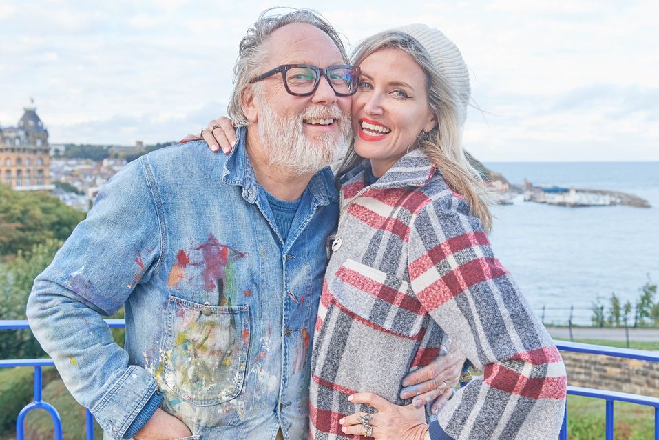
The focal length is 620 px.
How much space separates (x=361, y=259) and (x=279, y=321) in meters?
0.37

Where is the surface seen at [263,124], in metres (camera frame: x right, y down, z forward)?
(-0.23, -0.33, 2.15)

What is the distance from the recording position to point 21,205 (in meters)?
34.5

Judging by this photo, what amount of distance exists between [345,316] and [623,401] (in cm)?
137

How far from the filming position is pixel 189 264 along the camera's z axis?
2.01 metres

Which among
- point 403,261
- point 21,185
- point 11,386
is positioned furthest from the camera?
point 21,185

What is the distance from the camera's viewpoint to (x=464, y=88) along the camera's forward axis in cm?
214

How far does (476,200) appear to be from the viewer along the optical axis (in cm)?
191

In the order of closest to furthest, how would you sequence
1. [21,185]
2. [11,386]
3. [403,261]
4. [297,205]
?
[403,261], [297,205], [11,386], [21,185]

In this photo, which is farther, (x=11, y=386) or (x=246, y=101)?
(x=11, y=386)

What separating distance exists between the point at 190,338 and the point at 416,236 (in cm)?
80

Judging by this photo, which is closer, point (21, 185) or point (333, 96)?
point (333, 96)

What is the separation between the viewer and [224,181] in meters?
2.09

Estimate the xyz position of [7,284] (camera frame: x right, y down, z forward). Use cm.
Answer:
(-1036, 206, 2054)

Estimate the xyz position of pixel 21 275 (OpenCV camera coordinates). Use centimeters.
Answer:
(-1085, 194, 2248)

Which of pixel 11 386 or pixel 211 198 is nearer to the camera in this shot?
pixel 211 198

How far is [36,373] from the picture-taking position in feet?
9.82

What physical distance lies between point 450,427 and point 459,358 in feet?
1.21

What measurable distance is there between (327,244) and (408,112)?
553mm

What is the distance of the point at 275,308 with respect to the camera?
6.86 ft

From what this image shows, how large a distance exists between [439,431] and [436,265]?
52 centimetres

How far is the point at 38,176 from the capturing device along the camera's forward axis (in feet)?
219

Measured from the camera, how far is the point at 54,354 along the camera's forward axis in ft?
6.27
